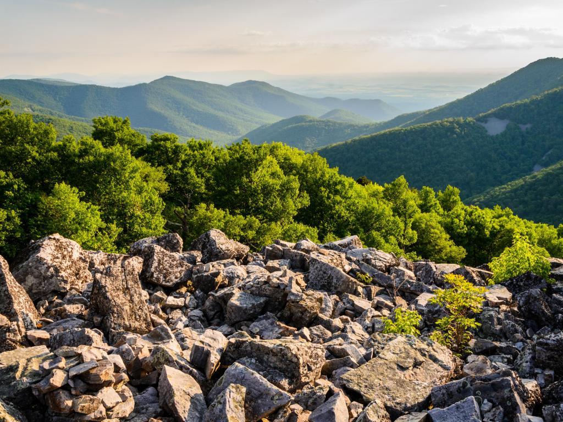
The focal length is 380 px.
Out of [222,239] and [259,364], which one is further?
[222,239]

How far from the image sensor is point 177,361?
369 inches

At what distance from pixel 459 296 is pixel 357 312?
12.2 ft

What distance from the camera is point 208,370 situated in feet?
31.1

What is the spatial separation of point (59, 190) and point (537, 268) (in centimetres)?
3343

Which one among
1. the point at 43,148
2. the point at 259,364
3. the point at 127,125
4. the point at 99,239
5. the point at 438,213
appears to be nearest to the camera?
the point at 259,364

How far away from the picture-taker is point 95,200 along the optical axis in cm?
3744

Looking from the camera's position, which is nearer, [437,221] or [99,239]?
[99,239]

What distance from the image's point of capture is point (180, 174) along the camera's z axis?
4766cm

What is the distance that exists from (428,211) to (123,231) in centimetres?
5102

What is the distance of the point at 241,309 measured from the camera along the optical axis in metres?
12.9

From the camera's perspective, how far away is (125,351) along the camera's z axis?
956cm

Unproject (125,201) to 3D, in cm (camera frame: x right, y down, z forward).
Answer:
(-1529, -94, 3728)

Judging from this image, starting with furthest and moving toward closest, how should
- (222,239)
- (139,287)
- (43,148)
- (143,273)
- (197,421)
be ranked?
(43,148) > (222,239) > (143,273) > (139,287) > (197,421)

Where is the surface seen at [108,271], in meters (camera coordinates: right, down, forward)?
(-5.77, 2.03, 12.72)

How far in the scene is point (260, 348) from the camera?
390 inches

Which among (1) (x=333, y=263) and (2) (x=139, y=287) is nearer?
(2) (x=139, y=287)

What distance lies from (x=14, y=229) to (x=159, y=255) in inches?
951

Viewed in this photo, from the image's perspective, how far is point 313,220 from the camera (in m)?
46.8

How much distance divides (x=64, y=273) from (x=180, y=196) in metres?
34.7

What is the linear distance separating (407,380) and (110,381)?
719 cm

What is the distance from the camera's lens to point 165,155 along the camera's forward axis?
49781mm

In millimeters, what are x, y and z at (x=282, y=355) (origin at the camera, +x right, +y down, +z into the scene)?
(35, 3642, 9586)
